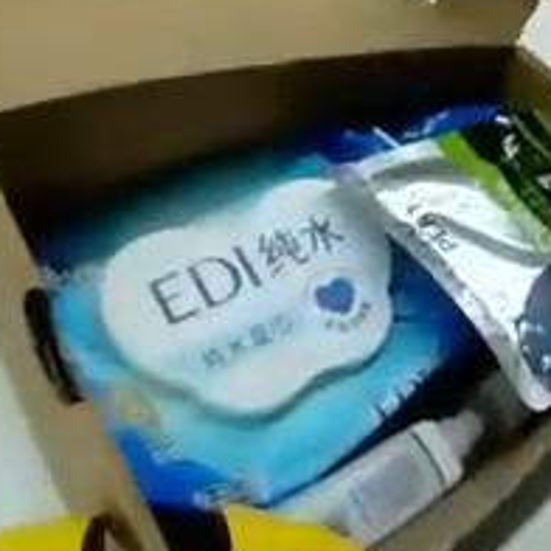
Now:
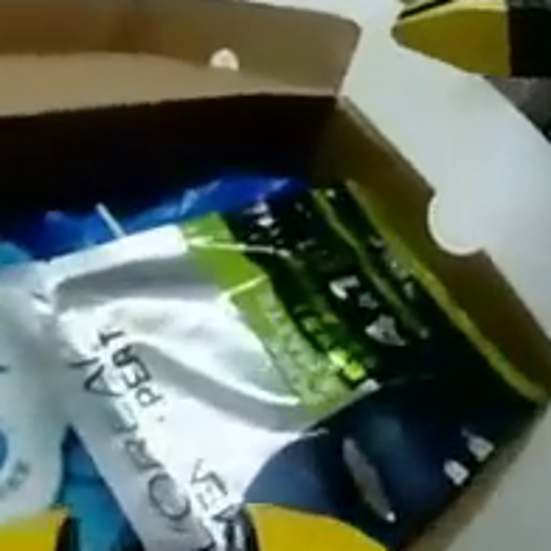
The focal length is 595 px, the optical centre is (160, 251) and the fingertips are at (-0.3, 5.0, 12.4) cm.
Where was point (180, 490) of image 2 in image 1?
[483, 303]
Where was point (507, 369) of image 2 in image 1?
out of view
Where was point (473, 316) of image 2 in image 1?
out of view
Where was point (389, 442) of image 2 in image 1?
out of view
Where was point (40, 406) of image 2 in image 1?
[371, 262]
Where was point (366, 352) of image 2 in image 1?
out of view
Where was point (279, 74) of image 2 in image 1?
[469, 31]
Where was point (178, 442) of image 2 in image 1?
[474, 273]
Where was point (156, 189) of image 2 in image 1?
[409, 115]
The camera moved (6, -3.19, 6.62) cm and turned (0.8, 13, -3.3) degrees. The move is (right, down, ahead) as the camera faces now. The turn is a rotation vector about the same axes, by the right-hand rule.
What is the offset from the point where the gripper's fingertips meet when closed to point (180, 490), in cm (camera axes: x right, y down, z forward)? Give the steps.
In image 1: (483, 303)
Lens distortion: large, but it has little effect on this depth
Corrected for the turn = (483, 303) rotated by (-0.8, -13, 3.3) degrees = (322, 320)
Shift in y = 320 − 490 = -170 px
Pixels from centre = 320 − 251 = 69 px
Depth = (focal length × move down − pixels from centre × move ahead) ÷ shift = (595 × (-3.19) − 69 × 6.62) ÷ (-170) = (-1898.05 − 456.78) ÷ (-170) = -2354.83 ÷ (-170) = 13.9 cm
Right of the camera ≈ 0.5 cm
Down from the camera ≈ 5.9 cm
From the fingertips = (right, down, depth) − fingertips = (0.5, 5.9, 13.9) − (-0.3, 5.0, 12.4) = (0.8, 0.9, 1.5) cm
Between the fingers? maybe
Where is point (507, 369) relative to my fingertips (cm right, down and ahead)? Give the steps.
In image 1: out of view, so can't triangulate
Depth by eye ≈ 18.9 cm
Right of the camera ≈ 12.8 cm
Down from the camera ≈ 4.4 cm
From the fingertips = (right, down, depth) − fingertips = (12.8, 4.4, 18.9) − (-0.3, 5.0, 12.4) = (13.1, -0.6, 6.5) cm
Between the fingers? no
